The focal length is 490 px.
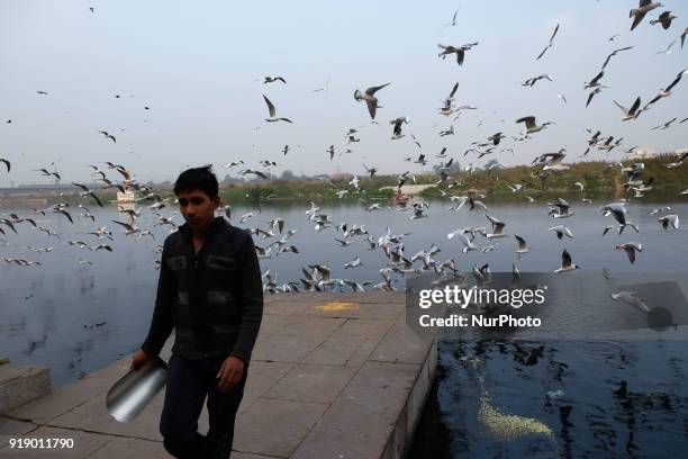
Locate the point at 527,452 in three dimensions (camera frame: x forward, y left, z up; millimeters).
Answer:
(5934, -2236, -2714)

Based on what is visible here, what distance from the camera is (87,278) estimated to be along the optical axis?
2506cm

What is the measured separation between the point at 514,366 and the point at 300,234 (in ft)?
100

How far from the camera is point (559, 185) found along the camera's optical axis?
226 feet

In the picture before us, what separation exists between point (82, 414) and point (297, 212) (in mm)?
57089

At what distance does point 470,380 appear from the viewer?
8.26 metres

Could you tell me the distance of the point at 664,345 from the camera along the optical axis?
9.84m

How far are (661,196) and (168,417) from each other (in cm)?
6316

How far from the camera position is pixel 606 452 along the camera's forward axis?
6004 mm

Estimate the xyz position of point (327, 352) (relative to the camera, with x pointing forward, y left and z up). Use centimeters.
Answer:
(700, 23, -177)

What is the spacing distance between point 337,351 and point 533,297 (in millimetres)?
9423

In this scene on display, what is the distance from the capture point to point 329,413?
509 cm

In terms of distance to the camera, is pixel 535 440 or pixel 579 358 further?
pixel 579 358

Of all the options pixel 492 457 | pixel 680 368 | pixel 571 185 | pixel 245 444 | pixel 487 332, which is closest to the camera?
pixel 245 444

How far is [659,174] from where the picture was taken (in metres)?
57.2

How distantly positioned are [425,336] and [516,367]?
2.58 m

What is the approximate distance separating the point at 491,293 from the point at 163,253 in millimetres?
12459

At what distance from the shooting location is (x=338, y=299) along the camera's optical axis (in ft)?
33.0

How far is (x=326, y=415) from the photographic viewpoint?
5.04 metres

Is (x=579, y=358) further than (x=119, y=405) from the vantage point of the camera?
Yes

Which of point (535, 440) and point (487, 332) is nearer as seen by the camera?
point (535, 440)

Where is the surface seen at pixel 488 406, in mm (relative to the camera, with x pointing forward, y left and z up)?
(7258, -2149, -2634)

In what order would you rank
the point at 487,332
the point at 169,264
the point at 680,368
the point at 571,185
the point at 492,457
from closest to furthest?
the point at 169,264
the point at 492,457
the point at 680,368
the point at 487,332
the point at 571,185
